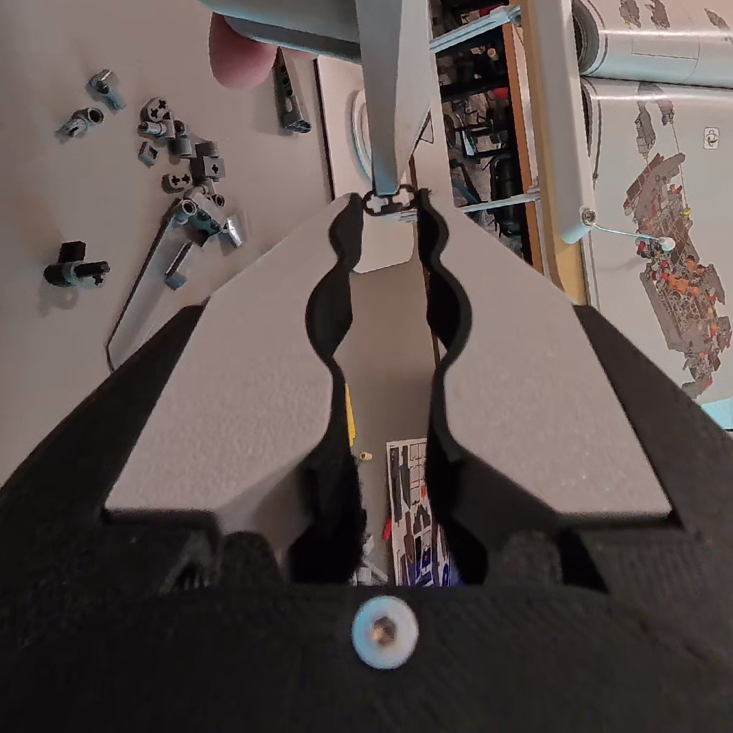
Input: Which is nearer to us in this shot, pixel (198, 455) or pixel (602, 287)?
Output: pixel (198, 455)
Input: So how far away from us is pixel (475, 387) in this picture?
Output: 8.0 centimetres
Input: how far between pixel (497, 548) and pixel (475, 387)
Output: 2.1 centimetres
